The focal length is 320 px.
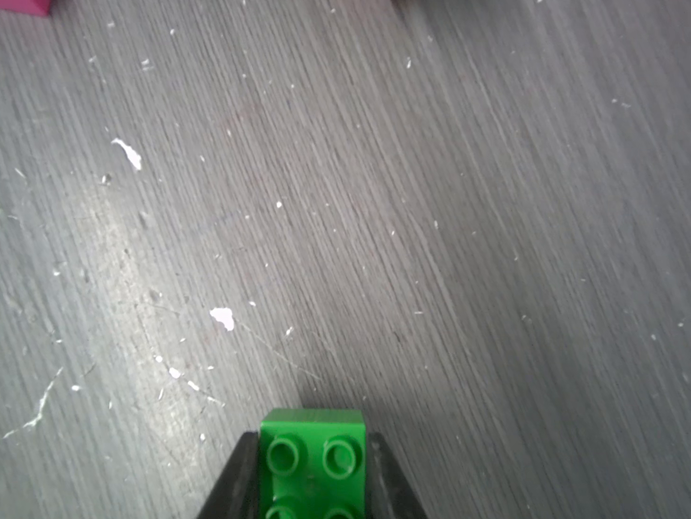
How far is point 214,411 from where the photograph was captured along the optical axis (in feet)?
0.40

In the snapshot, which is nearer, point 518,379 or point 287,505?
point 287,505

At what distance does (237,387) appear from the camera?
0.409 feet

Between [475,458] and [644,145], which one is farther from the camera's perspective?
[644,145]

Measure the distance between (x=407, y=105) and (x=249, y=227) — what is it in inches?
3.31

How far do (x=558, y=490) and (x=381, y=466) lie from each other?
0.11 m

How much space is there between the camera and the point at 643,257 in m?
0.15

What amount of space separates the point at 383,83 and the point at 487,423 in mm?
142

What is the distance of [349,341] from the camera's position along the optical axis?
0.431 ft

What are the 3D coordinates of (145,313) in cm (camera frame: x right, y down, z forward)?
(-8.1, 2.0, 12.3)

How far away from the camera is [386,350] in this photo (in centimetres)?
13.3

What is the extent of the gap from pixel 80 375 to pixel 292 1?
170mm

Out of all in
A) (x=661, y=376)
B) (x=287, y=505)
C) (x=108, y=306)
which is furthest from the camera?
(x=661, y=376)

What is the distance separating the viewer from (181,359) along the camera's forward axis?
0.403 ft

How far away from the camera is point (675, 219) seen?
15.3 centimetres

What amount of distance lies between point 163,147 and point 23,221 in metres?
0.06

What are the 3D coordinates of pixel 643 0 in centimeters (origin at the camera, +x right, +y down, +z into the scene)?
(13.7, -11.2, 16.0)

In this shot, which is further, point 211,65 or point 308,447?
point 211,65

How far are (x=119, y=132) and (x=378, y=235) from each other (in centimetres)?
11.5

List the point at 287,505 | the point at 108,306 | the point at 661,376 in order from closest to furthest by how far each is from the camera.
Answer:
the point at 287,505, the point at 108,306, the point at 661,376

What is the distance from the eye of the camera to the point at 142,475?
11.8cm

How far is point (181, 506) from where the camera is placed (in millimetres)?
118

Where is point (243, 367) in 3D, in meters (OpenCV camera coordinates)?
(-0.042, 0.041, 0.125)
